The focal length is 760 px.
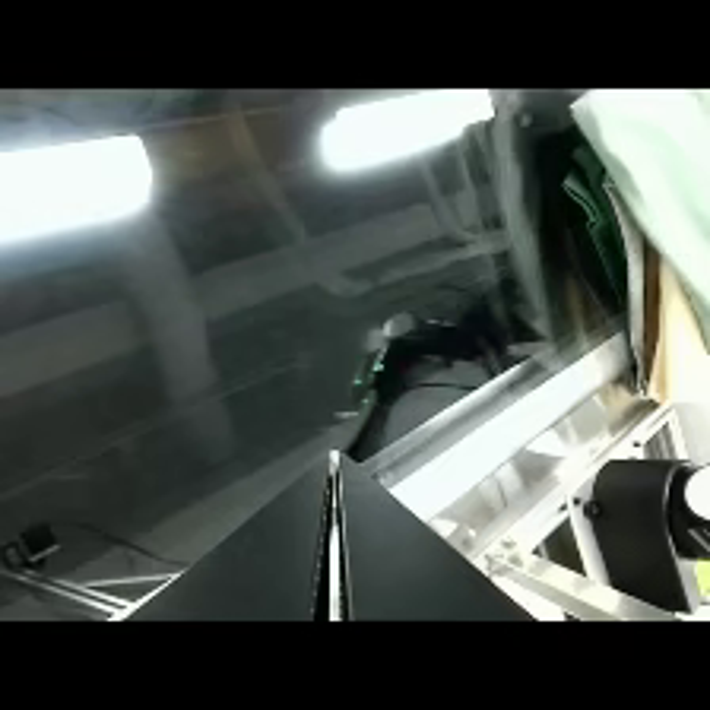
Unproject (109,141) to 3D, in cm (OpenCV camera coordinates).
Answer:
(-12.4, -12.7, 42.6)

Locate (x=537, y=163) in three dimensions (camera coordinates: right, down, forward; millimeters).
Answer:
(196, -195, 725)

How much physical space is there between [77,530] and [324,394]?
0.193 m

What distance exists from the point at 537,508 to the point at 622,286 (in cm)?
27.8

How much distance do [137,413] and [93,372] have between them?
3.6 cm

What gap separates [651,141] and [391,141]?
24.7 cm

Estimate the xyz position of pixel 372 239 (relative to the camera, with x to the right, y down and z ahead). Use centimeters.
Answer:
(3.1, -9.7, 57.5)

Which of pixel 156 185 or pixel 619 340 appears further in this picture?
pixel 619 340

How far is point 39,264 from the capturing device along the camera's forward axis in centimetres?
40.5

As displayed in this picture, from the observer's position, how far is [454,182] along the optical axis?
0.643 meters

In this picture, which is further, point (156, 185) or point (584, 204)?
point (584, 204)

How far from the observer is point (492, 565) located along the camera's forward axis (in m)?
0.607

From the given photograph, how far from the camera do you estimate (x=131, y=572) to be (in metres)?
0.434

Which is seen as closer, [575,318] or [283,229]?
[283,229]

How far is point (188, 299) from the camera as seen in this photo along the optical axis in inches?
18.36

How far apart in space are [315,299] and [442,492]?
7.49 inches

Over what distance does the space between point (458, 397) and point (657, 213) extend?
27.5 cm

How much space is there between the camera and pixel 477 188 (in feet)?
2.175

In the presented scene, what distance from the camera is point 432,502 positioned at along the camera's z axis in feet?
1.952

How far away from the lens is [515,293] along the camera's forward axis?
690 mm

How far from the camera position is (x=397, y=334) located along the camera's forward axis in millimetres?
587
